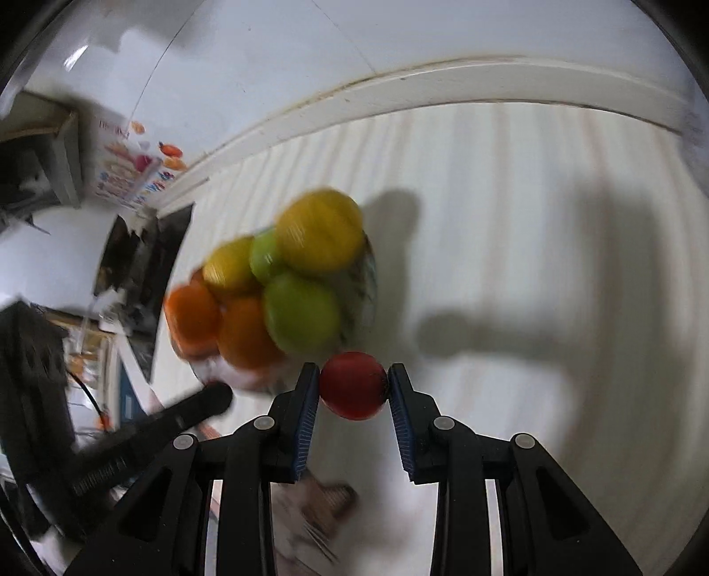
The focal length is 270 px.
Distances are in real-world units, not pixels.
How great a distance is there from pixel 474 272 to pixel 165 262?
23.85 inches

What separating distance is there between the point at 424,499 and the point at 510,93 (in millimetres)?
332

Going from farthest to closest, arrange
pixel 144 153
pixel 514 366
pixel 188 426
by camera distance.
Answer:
pixel 144 153
pixel 514 366
pixel 188 426

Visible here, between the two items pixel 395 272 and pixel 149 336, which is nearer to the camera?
pixel 395 272

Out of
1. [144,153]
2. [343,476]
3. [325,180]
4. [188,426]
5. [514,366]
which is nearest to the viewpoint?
[188,426]

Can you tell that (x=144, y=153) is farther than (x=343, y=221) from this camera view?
Yes

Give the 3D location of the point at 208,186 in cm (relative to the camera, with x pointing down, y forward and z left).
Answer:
(-23.5, 46.7, 29.5)

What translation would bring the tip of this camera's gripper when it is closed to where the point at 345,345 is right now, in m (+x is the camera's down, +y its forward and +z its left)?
(-0.006, 0.062, 0.006)

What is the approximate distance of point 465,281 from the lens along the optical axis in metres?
0.17

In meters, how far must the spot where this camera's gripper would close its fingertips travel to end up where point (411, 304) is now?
0.08

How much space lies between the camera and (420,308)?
18.1 centimetres

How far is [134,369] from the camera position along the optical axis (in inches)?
21.37

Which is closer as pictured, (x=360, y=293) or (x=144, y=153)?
(x=360, y=293)

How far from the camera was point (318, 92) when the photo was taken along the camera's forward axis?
0.24 meters

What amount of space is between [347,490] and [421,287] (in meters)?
0.16

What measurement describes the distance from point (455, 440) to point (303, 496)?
192 mm

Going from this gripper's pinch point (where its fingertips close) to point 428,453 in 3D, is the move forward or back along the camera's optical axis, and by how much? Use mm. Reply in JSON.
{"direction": "back", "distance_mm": 60}

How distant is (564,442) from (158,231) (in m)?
0.71

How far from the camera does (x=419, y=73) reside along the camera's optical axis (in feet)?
0.58

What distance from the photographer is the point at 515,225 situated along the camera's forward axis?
154 mm

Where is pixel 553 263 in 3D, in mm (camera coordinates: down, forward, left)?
(-24, 136, -125)

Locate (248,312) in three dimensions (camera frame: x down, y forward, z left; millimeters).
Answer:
(8, 199, 79)

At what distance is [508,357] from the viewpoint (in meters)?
0.14

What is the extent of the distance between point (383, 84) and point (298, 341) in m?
0.25

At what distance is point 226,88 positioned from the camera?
237mm

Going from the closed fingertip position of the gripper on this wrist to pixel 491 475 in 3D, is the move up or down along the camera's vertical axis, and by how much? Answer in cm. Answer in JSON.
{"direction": "down", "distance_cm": 1.7}

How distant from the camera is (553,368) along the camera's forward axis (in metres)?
0.12
